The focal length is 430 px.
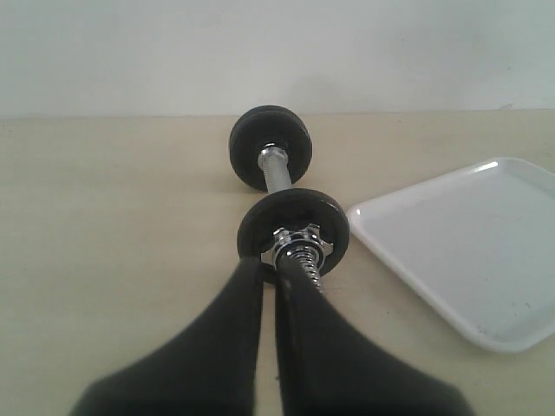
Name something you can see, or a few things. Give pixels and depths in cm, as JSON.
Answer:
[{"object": "small round matte-black iron plate", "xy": [251, 140], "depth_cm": 46.2}, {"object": "short chrome dumbbell bar", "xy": [277, 169], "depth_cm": 43.3}, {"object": "chrome star-shaped collar nut", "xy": [295, 240], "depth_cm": 32.7}]

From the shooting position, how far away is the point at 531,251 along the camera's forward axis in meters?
0.40

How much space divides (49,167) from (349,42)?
444mm

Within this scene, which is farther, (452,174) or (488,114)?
(488,114)

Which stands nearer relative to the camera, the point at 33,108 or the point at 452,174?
the point at 452,174

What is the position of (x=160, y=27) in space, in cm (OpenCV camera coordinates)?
(-16.2, -22.8, 60.7)

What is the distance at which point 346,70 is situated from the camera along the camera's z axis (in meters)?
0.65

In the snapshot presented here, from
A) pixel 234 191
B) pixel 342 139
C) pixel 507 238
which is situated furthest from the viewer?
pixel 342 139

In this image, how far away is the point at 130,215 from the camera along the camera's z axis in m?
0.46

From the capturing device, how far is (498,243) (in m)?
0.41

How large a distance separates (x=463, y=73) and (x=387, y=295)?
0.44 metres

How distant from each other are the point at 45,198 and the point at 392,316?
0.40m

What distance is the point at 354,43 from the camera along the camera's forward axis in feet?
2.05

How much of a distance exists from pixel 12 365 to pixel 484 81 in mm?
682

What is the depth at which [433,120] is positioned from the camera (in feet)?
2.15

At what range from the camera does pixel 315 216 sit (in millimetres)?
334

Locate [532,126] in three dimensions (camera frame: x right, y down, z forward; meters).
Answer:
(0.378, -0.092, 0.633)

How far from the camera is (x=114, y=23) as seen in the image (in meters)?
0.60
